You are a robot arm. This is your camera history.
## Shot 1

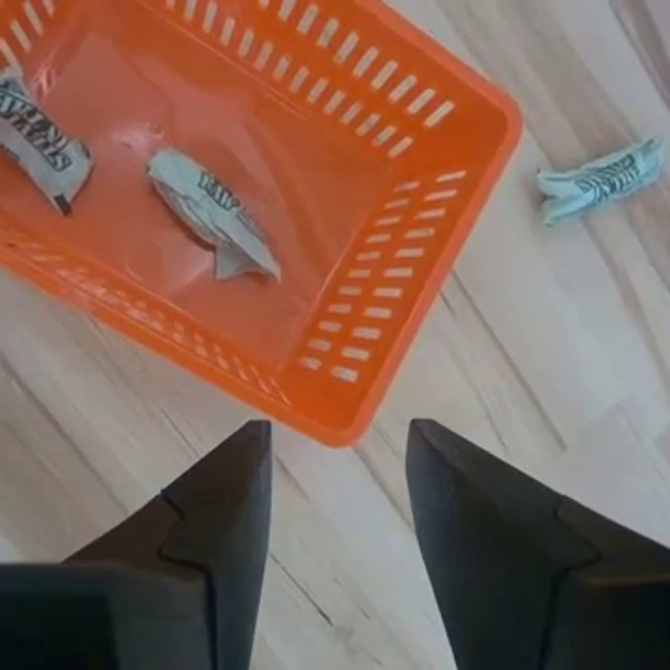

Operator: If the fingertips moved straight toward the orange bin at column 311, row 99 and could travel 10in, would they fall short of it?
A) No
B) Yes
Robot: A
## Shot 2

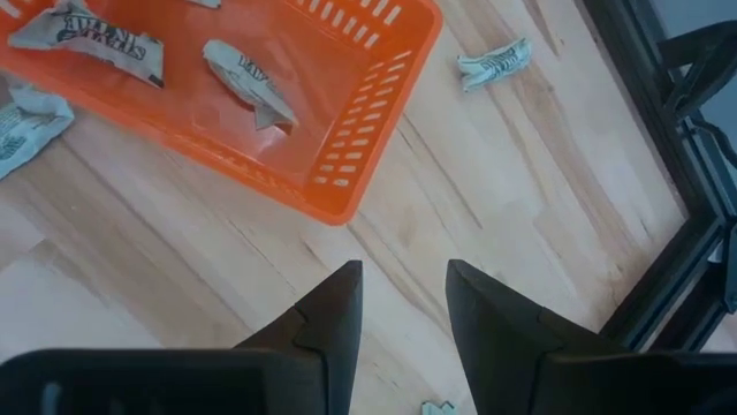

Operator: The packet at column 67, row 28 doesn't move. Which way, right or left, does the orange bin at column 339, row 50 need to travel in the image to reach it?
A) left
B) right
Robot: A
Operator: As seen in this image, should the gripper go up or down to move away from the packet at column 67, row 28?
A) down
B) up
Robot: A
